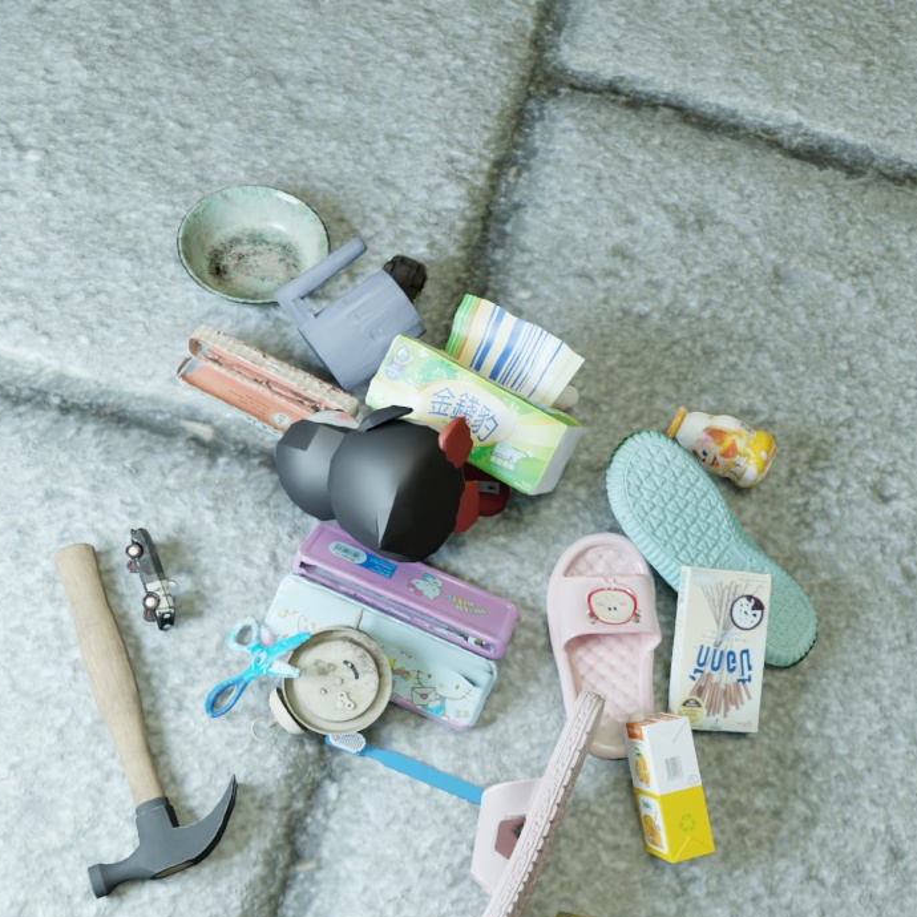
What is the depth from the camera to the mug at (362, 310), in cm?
121.2
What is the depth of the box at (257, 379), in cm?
120.5
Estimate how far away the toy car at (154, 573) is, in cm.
110.1
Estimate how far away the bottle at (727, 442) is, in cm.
125.6
